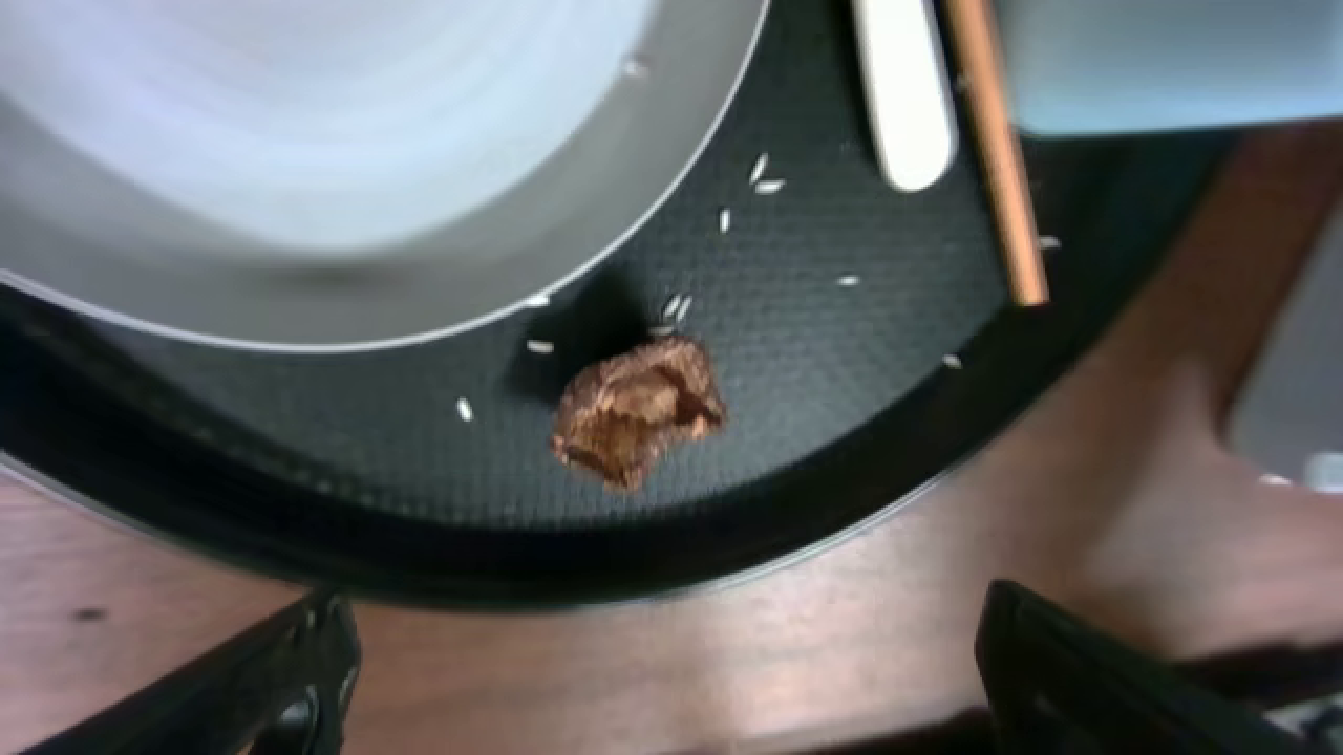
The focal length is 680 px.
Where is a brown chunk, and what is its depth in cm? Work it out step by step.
Location: (641, 405)
Edge pixels: (566, 462), (708, 357)
Apparent span = sqrt((708 - 566)^2 + (462 - 357)^2) = 177 px
True span: about 4.5 cm
Depth = focal length * true span / apparent span = 680 * 4.5 / 177 = 17.3 cm
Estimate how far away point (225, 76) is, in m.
0.138
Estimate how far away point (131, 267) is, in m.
0.142
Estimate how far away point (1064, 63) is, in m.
0.172
